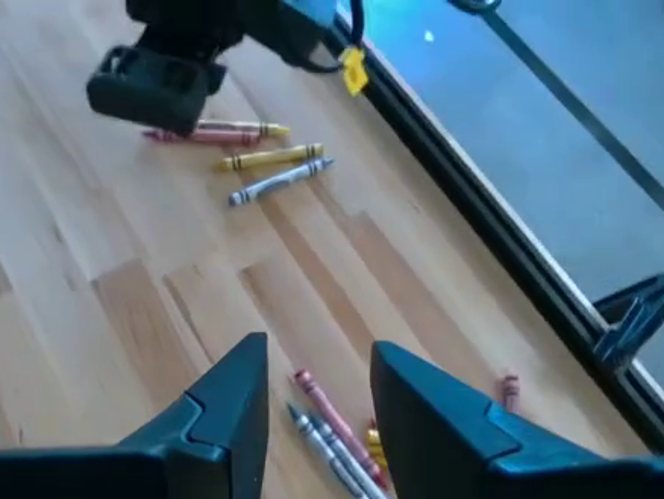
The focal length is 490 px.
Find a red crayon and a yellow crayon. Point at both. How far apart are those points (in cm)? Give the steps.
Red crayon: pixel (305, 381), depth ≈ 32.4 cm
Yellow crayon: pixel (302, 152), depth ≈ 39.5 cm
Offset across the image ≈ 16.8 cm
Depth offset = 39.5 - 32.4 = 7.1 cm
Straight-line distance = √(offset across the image² + depth offset²) = √(16.8² + 7.1²) = 18.2 cm
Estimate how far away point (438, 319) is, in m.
0.361
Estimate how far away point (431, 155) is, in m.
0.405
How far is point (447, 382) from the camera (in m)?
0.082
